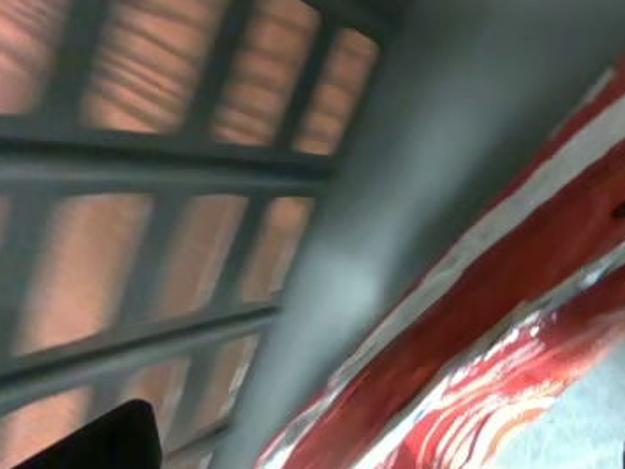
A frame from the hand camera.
Q: quick q: the spot at pixel (395, 438) under 30cm from the cam?
A: yes
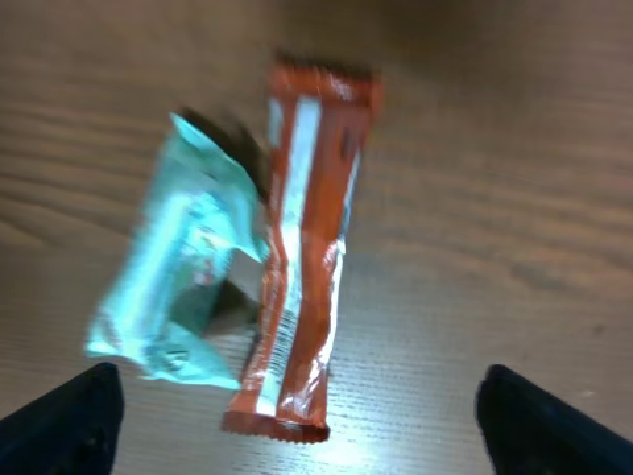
Q: quick q: the spot at pixel (25, 355) under 14cm from the cam?
A: no
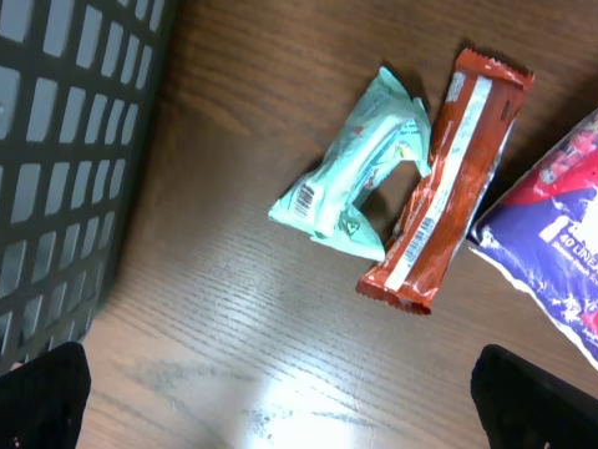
Q: quick q: the spot at pixel (445, 195) under 10cm from the cam?
A: no
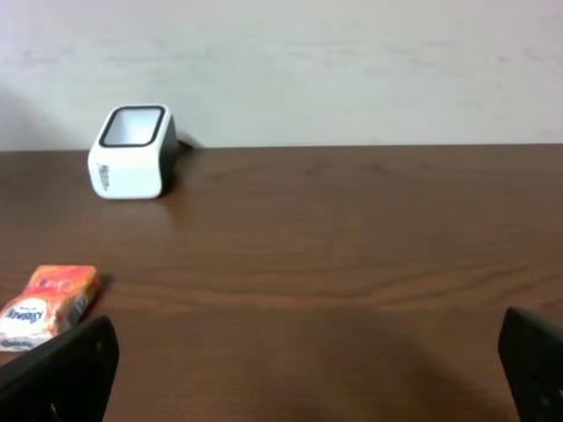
Q: quick q: the spot at pixel (76, 348) under 5cm from the cam?
A: no
